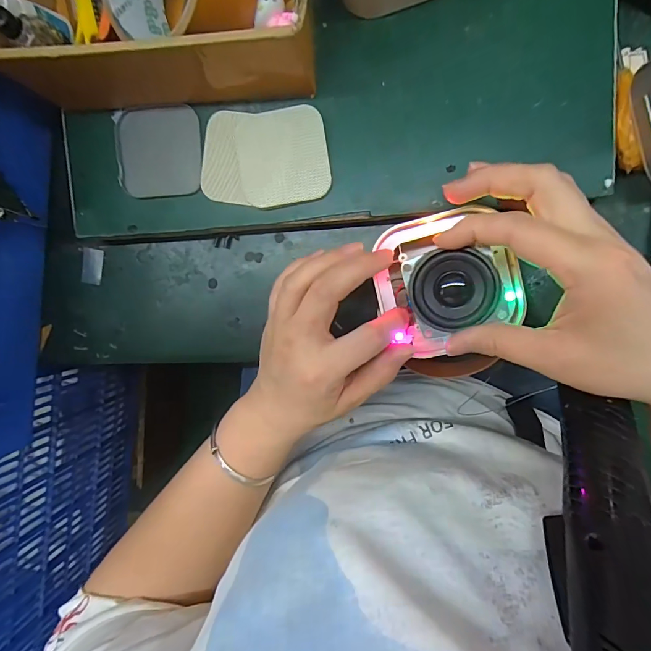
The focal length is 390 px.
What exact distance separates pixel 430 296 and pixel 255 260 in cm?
15.4

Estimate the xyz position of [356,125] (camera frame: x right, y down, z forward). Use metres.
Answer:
(0.022, -0.142, 0.277)

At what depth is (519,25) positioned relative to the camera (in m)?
0.26

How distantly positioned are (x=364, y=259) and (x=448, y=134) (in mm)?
121

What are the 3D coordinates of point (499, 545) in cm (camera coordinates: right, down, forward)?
(8.9, 11.3, 19.9)

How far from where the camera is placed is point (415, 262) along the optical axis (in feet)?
0.77

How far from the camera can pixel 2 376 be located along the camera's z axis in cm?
31.4

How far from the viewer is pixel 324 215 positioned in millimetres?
291

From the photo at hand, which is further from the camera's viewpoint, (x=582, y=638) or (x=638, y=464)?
(x=638, y=464)

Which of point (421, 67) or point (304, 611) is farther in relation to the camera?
point (421, 67)

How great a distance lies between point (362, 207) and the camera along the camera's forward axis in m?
0.28

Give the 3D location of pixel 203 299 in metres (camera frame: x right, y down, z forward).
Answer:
(-0.103, -0.022, 0.329)

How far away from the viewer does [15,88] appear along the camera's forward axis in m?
0.27

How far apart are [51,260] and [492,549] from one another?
1.302 feet

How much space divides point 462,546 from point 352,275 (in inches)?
6.11

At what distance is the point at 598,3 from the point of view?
0.25 m

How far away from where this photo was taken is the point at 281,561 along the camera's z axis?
7.82 inches

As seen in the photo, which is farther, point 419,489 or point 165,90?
point 165,90

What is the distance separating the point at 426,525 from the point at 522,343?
0.11 meters

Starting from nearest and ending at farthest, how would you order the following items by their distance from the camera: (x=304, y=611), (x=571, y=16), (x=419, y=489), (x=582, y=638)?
(x=582, y=638) → (x=304, y=611) → (x=419, y=489) → (x=571, y=16)

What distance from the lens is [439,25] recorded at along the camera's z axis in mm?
265

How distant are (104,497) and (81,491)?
0.256 ft

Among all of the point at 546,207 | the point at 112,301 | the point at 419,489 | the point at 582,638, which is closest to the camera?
the point at 582,638
